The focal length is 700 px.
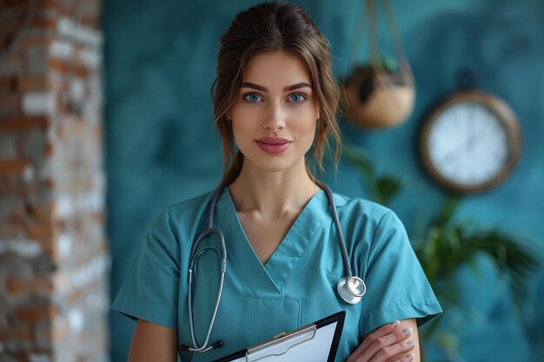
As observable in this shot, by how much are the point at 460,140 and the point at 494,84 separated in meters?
0.31

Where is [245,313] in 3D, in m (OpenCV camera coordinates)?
(-0.05, 0.26, 1.38)

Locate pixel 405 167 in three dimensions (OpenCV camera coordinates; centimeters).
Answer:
(63, -7, 333)

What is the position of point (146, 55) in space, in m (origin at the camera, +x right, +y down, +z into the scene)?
(-0.60, -0.60, 3.37)

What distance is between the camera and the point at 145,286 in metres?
1.45

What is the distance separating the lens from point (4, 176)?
2.70 meters

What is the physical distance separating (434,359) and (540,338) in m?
0.50

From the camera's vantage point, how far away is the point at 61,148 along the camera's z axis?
2.80 metres

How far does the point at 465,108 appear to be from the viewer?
3.26m

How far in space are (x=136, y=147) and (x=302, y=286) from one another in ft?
7.05

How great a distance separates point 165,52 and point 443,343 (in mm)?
1867

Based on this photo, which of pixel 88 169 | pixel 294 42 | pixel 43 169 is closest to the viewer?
pixel 294 42

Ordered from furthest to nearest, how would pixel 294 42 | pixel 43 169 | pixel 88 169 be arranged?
1. pixel 88 169
2. pixel 43 169
3. pixel 294 42

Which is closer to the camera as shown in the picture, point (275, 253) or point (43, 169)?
point (275, 253)

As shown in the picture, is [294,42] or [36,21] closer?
[294,42]

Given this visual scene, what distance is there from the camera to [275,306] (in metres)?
1.37

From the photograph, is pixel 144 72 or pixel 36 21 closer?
pixel 36 21

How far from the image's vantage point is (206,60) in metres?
3.35

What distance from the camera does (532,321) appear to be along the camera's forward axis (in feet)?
10.8

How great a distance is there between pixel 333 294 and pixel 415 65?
2.15m

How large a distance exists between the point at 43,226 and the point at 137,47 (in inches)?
42.4

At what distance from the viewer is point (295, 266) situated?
4.68ft

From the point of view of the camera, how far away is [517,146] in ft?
10.6
